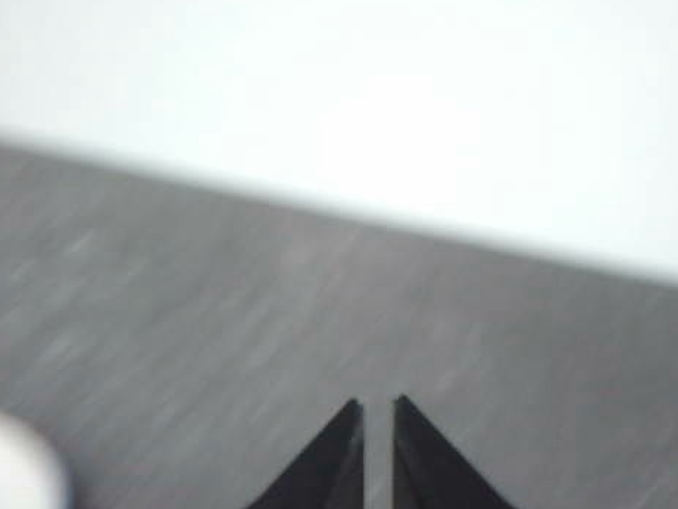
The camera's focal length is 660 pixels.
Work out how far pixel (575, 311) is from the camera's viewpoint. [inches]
26.7
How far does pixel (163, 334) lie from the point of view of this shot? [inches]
23.3
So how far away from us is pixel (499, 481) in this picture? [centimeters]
47.0
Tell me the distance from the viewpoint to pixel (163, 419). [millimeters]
500
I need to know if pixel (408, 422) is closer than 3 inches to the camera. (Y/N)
N.
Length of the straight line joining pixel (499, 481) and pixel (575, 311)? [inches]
10.5
